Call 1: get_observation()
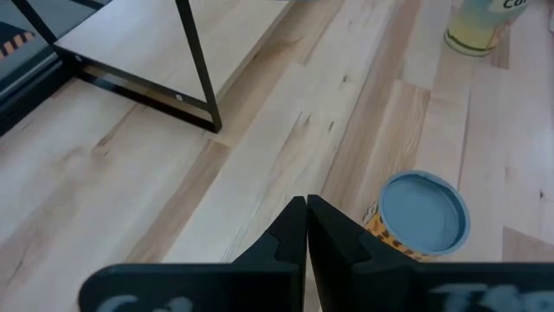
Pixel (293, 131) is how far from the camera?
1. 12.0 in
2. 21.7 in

1. 12.0 in

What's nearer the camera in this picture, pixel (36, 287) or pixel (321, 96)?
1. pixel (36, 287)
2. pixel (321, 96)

1. pixel (36, 287)

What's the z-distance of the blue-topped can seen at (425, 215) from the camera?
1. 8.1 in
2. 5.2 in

1. 8.1 in

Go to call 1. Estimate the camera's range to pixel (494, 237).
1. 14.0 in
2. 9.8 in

2. 9.8 in

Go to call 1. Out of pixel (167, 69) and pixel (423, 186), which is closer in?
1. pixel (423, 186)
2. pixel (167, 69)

1. pixel (423, 186)

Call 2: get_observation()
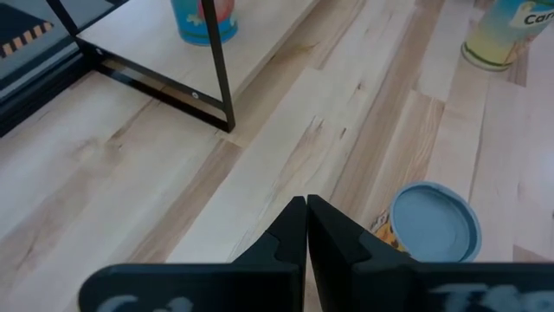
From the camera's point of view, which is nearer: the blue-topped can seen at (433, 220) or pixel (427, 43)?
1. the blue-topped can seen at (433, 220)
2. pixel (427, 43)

1. the blue-topped can seen at (433, 220)

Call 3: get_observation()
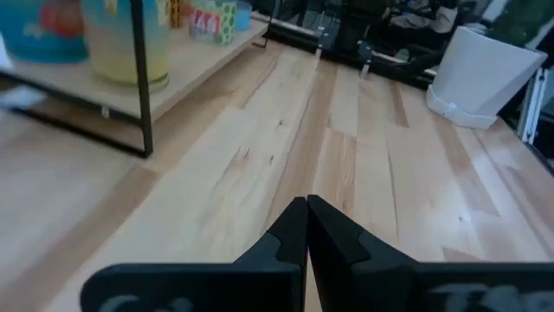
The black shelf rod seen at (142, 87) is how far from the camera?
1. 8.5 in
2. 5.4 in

1. 8.5 in

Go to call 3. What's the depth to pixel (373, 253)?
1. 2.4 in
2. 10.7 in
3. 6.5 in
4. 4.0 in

1. 2.4 in

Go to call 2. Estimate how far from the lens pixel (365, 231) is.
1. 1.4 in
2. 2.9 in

2. 2.9 in

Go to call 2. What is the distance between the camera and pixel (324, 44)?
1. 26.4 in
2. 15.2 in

2. 15.2 in

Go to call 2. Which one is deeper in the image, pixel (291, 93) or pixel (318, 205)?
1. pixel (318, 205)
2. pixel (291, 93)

2. pixel (291, 93)

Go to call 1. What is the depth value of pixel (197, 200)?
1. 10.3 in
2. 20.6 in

1. 10.3 in

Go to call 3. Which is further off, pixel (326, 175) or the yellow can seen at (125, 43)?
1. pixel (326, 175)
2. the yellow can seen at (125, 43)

1. pixel (326, 175)

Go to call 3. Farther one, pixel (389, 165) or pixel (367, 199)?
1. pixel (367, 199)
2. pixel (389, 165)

2. pixel (389, 165)

